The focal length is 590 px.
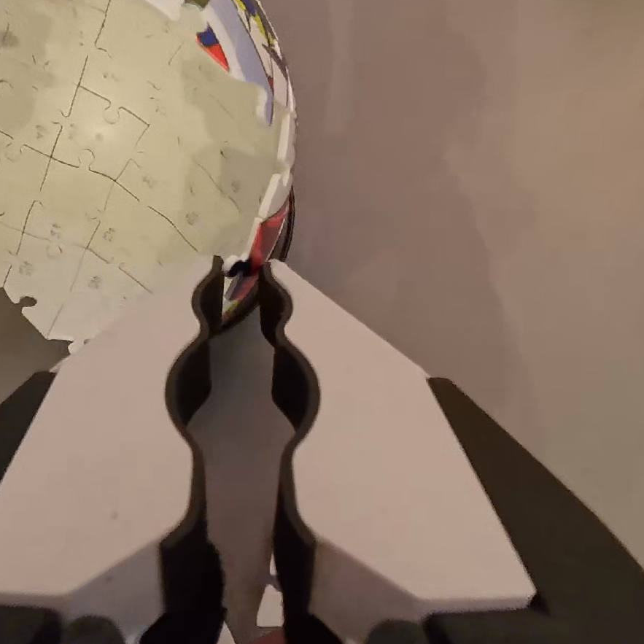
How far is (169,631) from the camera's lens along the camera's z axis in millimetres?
189

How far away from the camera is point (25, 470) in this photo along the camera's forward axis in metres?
0.073

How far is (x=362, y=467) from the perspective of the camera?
0.264ft

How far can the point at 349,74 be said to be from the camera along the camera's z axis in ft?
0.679

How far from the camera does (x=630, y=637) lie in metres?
0.065

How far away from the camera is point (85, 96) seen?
5.28 inches
